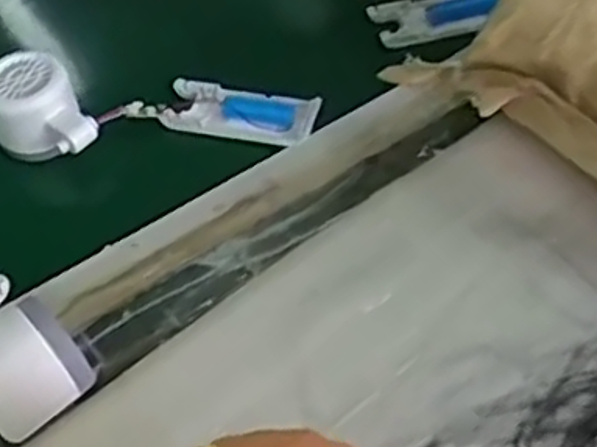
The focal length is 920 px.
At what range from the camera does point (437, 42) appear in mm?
646

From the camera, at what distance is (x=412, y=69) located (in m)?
0.549

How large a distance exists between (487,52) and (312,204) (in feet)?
0.449

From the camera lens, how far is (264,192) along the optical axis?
1.866 feet

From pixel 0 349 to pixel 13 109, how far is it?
183 millimetres

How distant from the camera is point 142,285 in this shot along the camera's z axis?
532 mm

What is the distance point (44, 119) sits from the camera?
0.579 metres

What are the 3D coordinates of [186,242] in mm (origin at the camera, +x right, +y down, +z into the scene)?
(-68, 11, 555)

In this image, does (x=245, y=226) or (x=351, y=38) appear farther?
(x=351, y=38)

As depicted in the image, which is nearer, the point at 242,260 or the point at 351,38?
the point at 242,260

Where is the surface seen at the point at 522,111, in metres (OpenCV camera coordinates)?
(0.132, -0.067, 0.553)

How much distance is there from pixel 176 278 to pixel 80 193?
0.421ft

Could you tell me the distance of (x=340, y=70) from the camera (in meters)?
0.729

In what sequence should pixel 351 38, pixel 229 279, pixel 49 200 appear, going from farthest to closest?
pixel 351 38, pixel 49 200, pixel 229 279

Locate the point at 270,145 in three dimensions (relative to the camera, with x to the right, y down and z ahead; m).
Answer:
(-0.019, -0.052, 0.606)

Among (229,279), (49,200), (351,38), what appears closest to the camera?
(229,279)

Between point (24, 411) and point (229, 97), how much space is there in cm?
25.4

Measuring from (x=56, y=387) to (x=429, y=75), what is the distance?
0.269m

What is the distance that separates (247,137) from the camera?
0.605 m

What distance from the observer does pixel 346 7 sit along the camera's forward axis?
0.687 meters

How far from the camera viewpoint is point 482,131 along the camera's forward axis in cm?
57.7

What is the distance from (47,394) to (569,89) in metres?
0.311
